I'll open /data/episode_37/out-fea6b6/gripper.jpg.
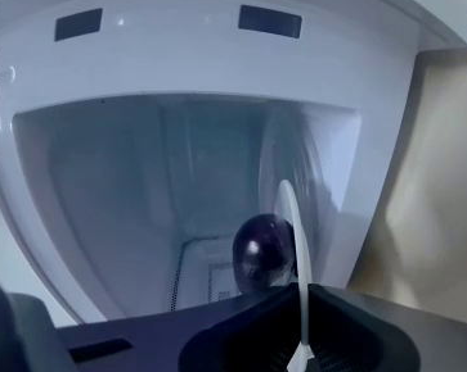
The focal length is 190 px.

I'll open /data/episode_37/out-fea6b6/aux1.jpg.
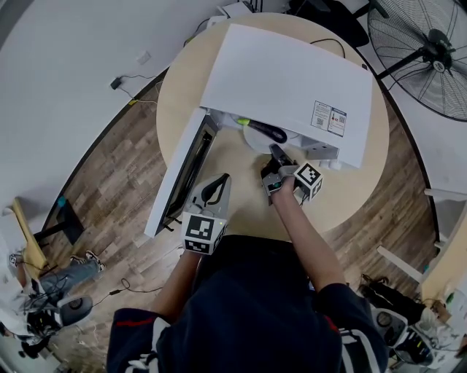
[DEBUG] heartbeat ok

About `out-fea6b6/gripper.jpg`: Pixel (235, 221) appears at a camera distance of 421mm.
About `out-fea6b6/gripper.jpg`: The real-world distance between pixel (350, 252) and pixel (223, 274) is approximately 291mm.
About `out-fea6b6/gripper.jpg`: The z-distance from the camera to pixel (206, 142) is 355mm.
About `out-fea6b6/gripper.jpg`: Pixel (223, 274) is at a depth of 369mm.
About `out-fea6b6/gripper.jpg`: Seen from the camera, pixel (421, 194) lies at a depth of 83mm.
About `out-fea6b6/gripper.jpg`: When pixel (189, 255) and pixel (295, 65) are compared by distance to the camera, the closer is pixel (295, 65).
